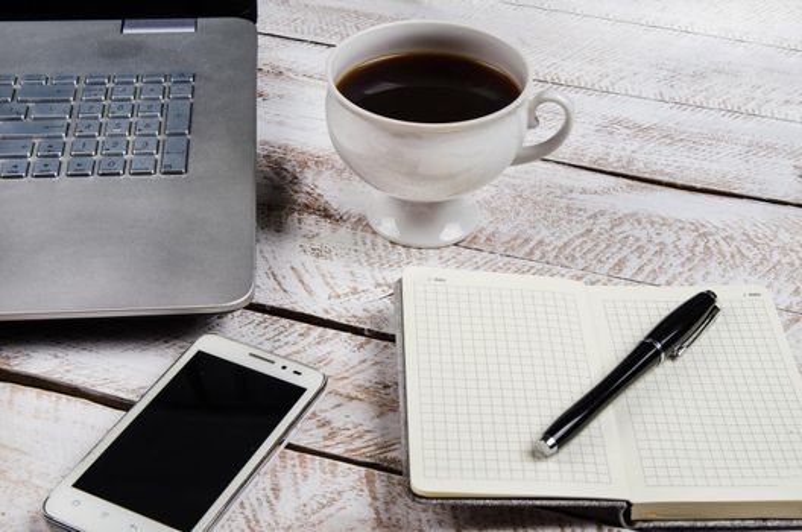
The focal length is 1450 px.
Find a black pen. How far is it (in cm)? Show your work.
Pixel: (634, 367)
Edges: (538, 450), (714, 297)
Apparent size = √((714 - 538)² + (450 - 297)²) = 233 px
Physical size ≈ 11.3 cm
Distance from the camera = focal length × physical size / apparent size = 1450 × 11.3 / 233 = 70.3 cm
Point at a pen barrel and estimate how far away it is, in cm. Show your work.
Pixel: (603, 392)
Edges: (544, 440), (656, 347)
Apparent size = √((656 - 544)² + (440 - 347)²) = 146 px
Physical size ≈ 6.8 cm
Distance from the camera = focal length × physical size / apparent size = 1450 × 6.8 / 146 = 67.5 cm
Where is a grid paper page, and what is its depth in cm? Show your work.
Pixel: (498, 383)
Edges: (448, 281), (549, 484)
Apparent size = √((549 - 448)² + (484 - 281)²) = 227 px
Physical size ≈ 10.8 cm
Distance from the camera = focal length × physical size / apparent size = 1450 × 10.8 / 227 = 69.0 cm
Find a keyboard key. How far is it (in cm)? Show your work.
Pixel: (46, 93)
Edges: (17, 93), (73, 93)
Apparent size = 73 - 17 = 56 px
Physical size ≈ 3.2 cm
Distance from the camera = focal length × physical size / apparent size = 1450 × 3.2 / 56 = 82.9 cm
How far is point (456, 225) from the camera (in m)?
0.798
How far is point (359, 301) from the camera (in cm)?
76.4
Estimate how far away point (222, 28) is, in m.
0.889
